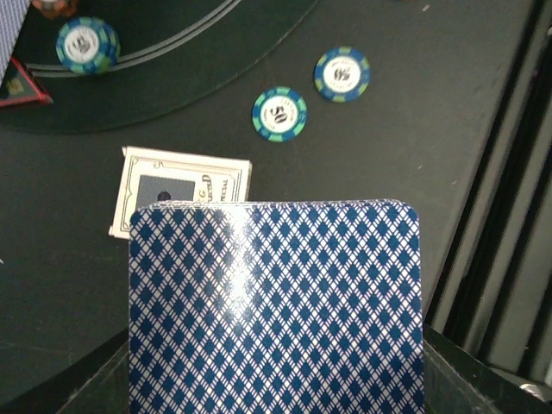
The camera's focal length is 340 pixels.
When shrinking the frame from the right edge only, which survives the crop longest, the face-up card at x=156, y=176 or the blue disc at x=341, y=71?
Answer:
the face-up card
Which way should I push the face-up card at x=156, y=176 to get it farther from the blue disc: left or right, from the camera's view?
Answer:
left
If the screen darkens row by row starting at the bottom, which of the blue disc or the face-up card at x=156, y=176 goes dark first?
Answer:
the face-up card
